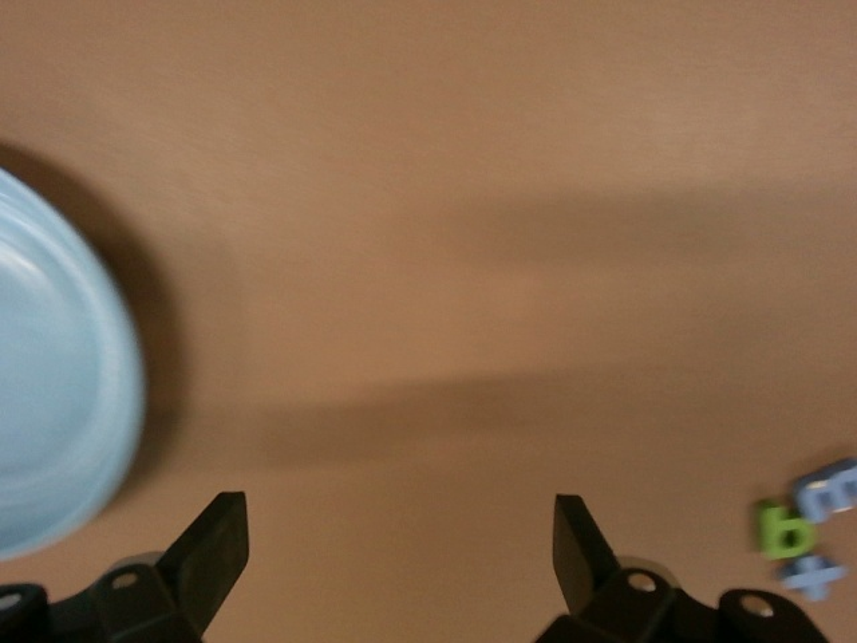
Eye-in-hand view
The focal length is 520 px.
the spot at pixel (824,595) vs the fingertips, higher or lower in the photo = lower
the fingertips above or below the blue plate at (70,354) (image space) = below
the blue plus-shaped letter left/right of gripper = right
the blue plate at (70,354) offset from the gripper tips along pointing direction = 0.082 meters
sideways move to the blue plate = left 0.161 meters
